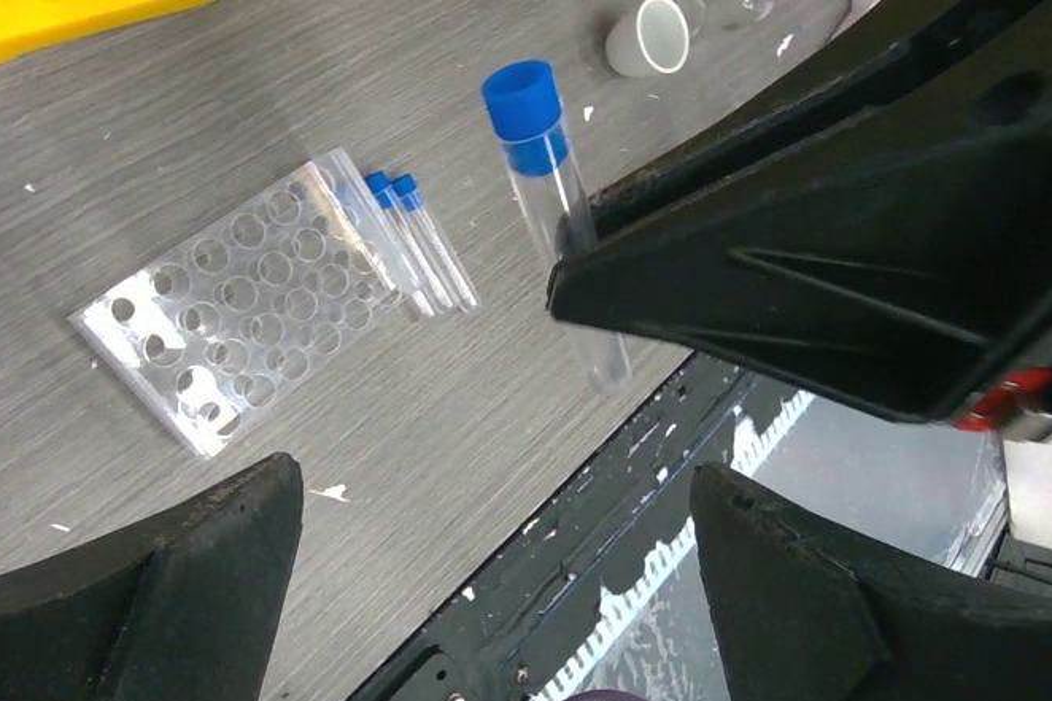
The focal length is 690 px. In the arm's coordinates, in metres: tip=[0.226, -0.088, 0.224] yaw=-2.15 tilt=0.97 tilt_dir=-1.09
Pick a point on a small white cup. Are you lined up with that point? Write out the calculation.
Small white cup: at (647, 38)
Where the gripper would land, going straight down: (245, 402)
Gap right in the image ≈ 0.240 m
Gap up in the image ≈ 0.213 m
Image right, in the arm's axes = (cos(yaw), sin(yaw)) = (cos(-2.15), sin(-2.15)) = (-0.547, -0.837)
Image up, in the arm's axes = (-sin(yaw), cos(yaw)) = (0.837, -0.547)
Move = gap right × image right + gap up × image up = 0.240 × (-0.547, -0.837) + 0.213 × (0.837, -0.547) = (0.047, -0.317) m
Target = tip + move = (0.226, -0.088) + (0.047, -0.317) = (0.273, -0.405) m
Distance to move = √(0.047² + (-0.317)²) = 0.320 m
Lined up (within 0.02 m)? 0.320 ≥ 0.02, so no
